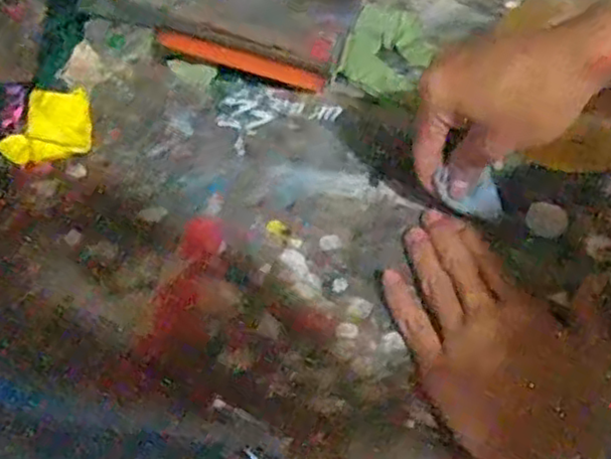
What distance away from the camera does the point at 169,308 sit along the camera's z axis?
1.430 ft

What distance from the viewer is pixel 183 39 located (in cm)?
53.1

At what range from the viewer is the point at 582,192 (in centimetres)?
47.0

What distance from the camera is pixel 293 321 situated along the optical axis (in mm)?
430

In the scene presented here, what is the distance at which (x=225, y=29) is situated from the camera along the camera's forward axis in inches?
20.93

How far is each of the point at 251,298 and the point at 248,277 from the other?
15mm

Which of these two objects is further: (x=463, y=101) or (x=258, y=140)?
(x=258, y=140)

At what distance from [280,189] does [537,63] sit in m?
0.20

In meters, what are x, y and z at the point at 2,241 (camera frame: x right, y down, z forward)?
(-0.199, 0.008, 0.463)

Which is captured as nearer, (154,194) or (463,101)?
(463,101)

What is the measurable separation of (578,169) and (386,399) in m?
0.21

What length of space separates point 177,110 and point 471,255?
0.24 m

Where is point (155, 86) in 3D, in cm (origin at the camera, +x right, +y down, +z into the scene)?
(-11.4, -10.9, 53.3)

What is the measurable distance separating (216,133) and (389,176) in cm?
12.9

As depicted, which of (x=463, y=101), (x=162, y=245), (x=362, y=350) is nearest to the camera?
(x=463, y=101)

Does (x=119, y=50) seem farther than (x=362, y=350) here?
Yes

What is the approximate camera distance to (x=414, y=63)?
54.8 cm

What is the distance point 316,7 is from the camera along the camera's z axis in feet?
1.79

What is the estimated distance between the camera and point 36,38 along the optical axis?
54.7 cm

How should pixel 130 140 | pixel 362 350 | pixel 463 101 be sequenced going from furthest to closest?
pixel 130 140 → pixel 362 350 → pixel 463 101

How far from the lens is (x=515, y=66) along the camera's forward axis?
357 mm

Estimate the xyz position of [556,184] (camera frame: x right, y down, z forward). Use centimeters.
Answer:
(16.9, -3.0, 47.4)

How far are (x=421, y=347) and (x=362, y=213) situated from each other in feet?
0.35
